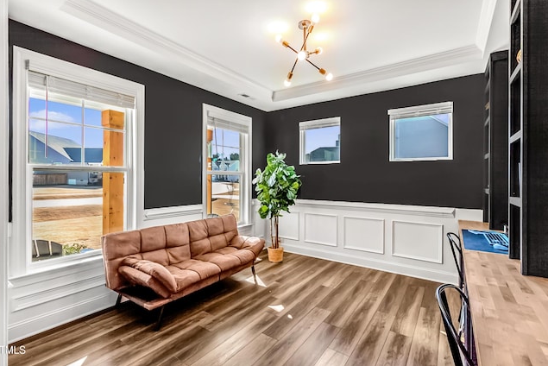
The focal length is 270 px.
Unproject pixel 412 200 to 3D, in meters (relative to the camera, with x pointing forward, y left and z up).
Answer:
(3.80, -1.94, -0.25)

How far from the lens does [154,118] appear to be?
129 inches

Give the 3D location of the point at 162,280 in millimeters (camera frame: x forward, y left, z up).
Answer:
(2345, 964, -847)

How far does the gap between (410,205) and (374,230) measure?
628 mm

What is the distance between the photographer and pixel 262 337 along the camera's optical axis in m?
2.28

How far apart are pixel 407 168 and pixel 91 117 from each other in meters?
3.95

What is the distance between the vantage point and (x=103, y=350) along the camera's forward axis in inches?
82.2

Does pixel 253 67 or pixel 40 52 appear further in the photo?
pixel 253 67

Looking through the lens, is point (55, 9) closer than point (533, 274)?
No

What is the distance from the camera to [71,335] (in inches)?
90.4

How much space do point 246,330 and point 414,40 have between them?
10.8 feet

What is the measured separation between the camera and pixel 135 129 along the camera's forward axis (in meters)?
3.08

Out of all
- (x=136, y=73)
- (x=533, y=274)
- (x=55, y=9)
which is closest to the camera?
(x=533, y=274)

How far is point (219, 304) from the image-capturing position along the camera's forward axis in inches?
113

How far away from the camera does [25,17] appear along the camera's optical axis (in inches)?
86.4

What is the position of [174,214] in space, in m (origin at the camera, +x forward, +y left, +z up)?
(3.51, 1.29, -0.41)

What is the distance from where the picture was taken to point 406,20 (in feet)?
8.08

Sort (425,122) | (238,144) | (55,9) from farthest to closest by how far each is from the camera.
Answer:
(238,144) → (425,122) → (55,9)

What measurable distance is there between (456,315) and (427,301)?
35cm

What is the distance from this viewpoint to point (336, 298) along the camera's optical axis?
304cm

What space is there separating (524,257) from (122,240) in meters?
3.06

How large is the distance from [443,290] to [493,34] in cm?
261

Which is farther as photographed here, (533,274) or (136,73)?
(136,73)
